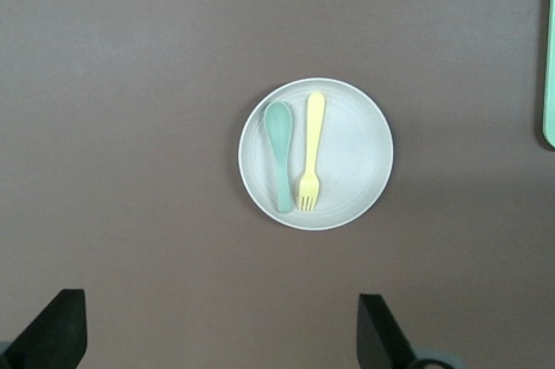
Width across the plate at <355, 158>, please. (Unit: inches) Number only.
7.9
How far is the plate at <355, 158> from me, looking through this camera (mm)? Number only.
615
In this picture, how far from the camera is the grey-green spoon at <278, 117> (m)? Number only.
0.592
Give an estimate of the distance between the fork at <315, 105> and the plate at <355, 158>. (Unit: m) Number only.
0.091
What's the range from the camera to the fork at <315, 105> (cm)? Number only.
59.7
